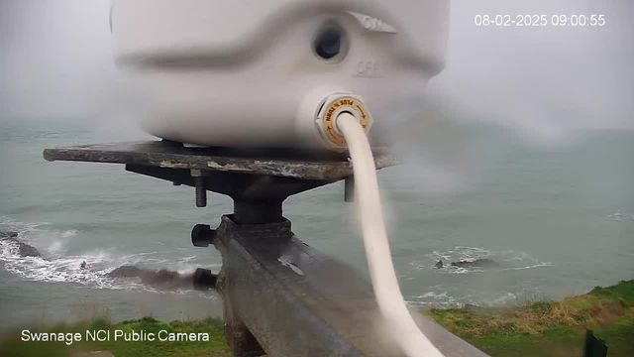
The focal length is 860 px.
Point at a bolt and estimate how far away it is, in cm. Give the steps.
Position in the image: (199, 187)
Opposite edges: (197, 170), (202, 206)
Span in pixels = √((202 − 197)² + (206 − 170)²) = 36 px
Actual span ≈ 3.2 cm
Depth = focal length × actual span ÷ span in pixels = 860 × 3.2 ÷ 36 = 76.4 cm
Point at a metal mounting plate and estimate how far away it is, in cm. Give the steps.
Position in the image: (219, 159)
Opposite edges: (44, 153), (397, 162)
Span in pixels = √((397 − 44)² + (162 − 153)²) = 353 px
Actual span ≈ 27.5 cm
Depth = focal length × actual span ÷ span in pixels = 860 × 27.5 ÷ 353 = 67.0 cm
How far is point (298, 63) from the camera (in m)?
0.64
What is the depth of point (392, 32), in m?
0.64
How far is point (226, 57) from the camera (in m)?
0.64
